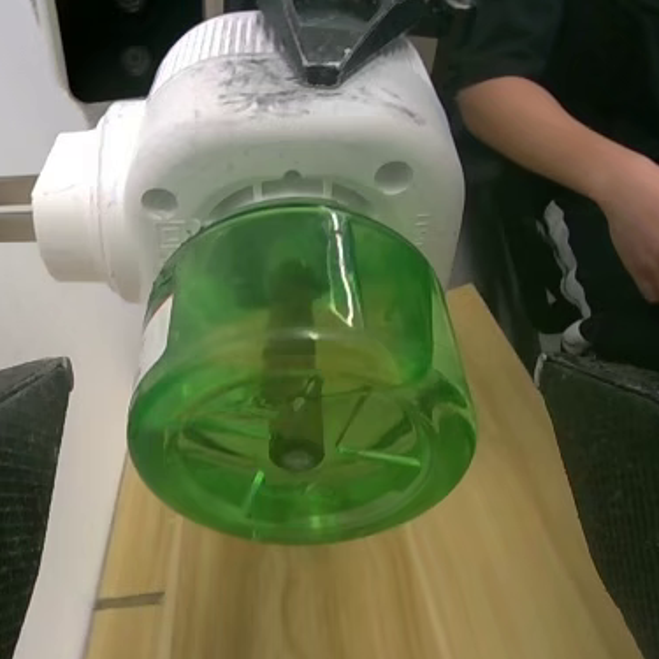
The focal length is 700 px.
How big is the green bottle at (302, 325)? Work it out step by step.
Real size ≈ 5.0 cm
Edges: (302, 204), (302, 542)
Apparent size = 542 − 204 = 338 px
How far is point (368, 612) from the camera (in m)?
0.349
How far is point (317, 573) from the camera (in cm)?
38.1
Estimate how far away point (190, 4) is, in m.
0.186
